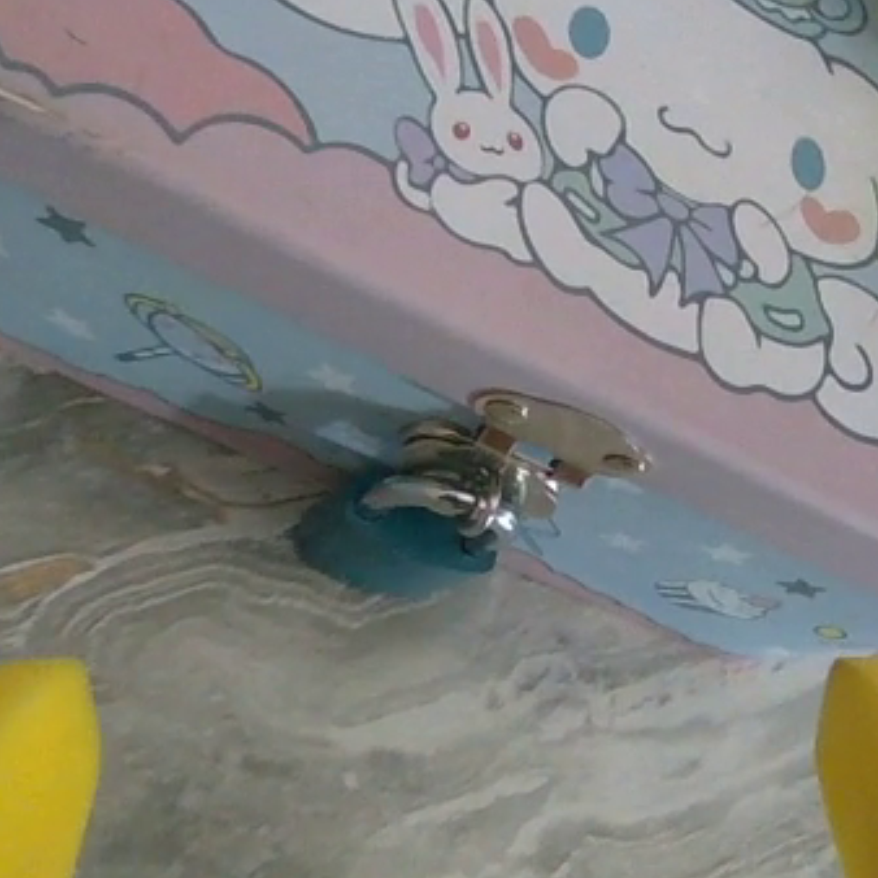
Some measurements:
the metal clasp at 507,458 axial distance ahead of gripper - 1.5 inches
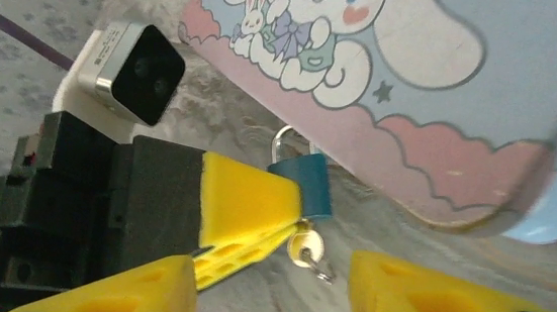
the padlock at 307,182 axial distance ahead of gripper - 2.1 inches
